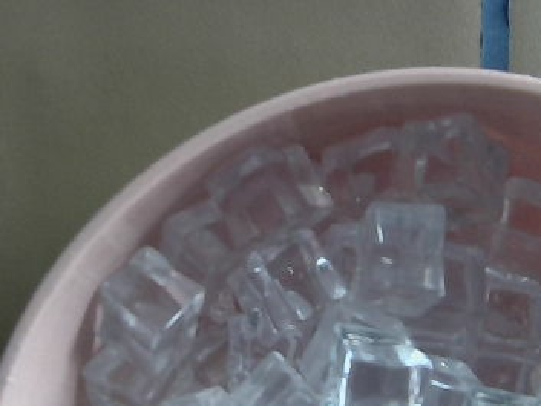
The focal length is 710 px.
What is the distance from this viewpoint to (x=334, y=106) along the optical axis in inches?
6.20

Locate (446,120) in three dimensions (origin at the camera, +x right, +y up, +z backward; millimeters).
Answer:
(44, 21, -179)

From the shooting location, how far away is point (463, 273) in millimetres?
200

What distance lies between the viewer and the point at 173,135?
244 mm

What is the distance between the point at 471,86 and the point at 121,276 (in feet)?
0.327

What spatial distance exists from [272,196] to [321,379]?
0.050m

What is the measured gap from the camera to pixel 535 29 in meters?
0.249

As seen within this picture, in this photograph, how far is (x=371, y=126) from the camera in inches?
7.36

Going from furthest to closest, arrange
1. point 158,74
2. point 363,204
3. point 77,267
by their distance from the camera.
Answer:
point 158,74 → point 363,204 → point 77,267

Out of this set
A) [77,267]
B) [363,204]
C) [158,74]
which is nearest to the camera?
[77,267]

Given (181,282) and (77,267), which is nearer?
(77,267)

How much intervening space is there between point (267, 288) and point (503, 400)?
0.066 meters

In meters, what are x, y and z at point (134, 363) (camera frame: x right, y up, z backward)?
(-0.037, -0.044, -0.193)

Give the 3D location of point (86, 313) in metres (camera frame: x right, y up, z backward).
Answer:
(-0.048, -0.029, -0.185)

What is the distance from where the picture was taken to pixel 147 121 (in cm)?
24.3

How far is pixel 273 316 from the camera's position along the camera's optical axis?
0.195 metres

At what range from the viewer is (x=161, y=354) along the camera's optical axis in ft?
0.634

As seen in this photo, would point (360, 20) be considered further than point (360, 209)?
Yes

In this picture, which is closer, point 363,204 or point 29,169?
point 363,204

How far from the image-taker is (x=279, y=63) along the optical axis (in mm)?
244

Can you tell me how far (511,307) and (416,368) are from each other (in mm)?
50

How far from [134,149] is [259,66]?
0.171 ft

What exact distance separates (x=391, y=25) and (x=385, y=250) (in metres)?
0.096
